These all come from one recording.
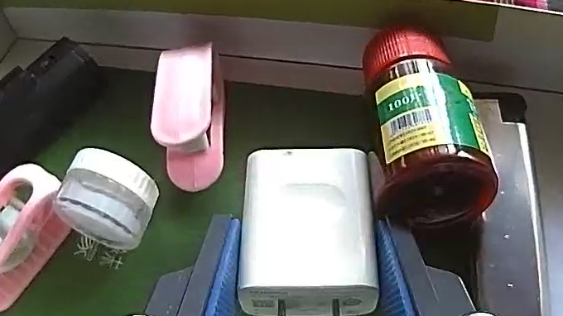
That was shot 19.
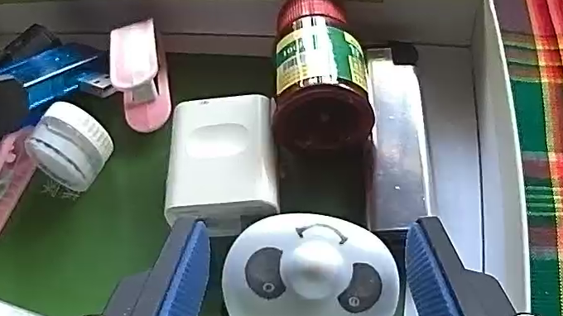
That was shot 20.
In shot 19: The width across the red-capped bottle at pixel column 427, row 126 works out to 27 millimeters.
